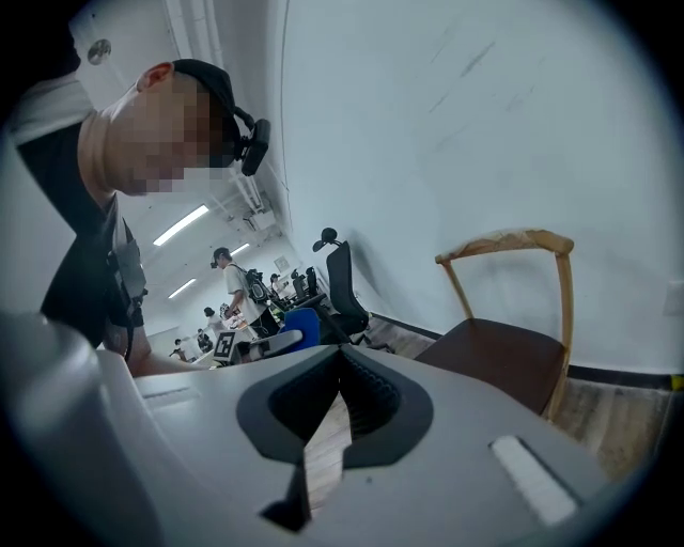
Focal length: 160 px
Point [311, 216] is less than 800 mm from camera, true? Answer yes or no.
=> No.
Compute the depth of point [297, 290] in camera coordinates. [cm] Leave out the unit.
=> 345.7
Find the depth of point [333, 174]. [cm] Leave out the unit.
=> 101.7
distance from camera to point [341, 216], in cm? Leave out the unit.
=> 128.8
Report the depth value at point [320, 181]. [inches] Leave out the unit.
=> 48.9
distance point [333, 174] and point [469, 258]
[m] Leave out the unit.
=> 0.951
